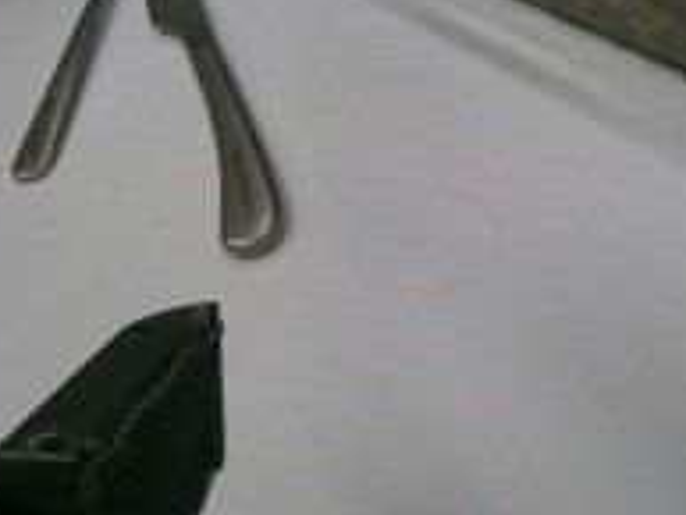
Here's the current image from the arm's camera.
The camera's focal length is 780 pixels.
The camera is separated from the surface at (122, 271) by 23 centimeters.
The depth of the surface at (236, 296) is 21 centimeters.
Looking through the camera, the surface at (662, 101) is about 22 centimeters away.
Measured from the camera, the surface at (307, 381) is 19 centimeters away.
The distance from the camera to the surface at (566, 438) is 16 centimeters.
